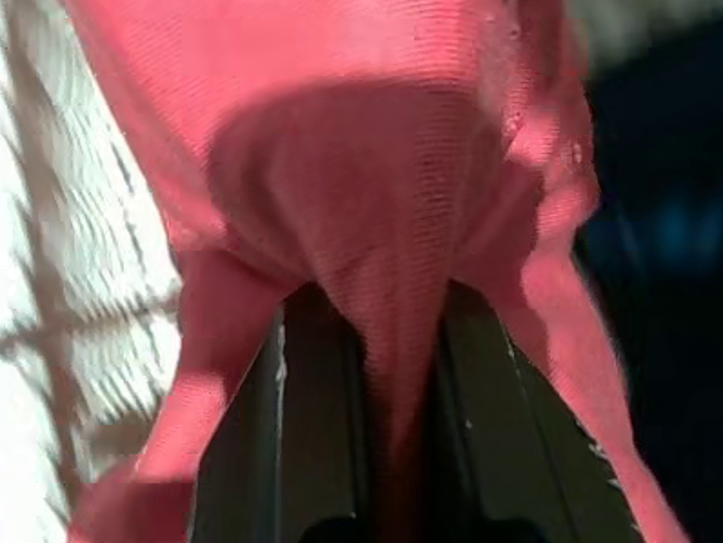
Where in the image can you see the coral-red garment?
[335, 20]

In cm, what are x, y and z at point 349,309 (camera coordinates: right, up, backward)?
(-0.2, -0.5, -9.5)

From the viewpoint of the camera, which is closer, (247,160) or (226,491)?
(226,491)

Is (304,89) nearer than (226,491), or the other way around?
(226,491)

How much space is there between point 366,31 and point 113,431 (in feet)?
0.38

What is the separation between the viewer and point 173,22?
0.331 ft

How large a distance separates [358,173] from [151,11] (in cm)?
4.0

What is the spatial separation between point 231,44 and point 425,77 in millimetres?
29

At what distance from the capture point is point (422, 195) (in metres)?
0.10

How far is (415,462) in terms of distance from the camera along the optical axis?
3.69 inches

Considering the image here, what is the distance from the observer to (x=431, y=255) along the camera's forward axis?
0.10 m

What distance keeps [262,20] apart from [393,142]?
0.086ft

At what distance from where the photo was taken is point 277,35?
99mm

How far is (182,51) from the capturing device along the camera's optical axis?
102mm

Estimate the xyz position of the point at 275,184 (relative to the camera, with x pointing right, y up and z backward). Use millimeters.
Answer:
(-12, 12, -99)

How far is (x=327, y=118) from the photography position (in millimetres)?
97

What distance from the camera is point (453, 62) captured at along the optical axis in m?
0.10
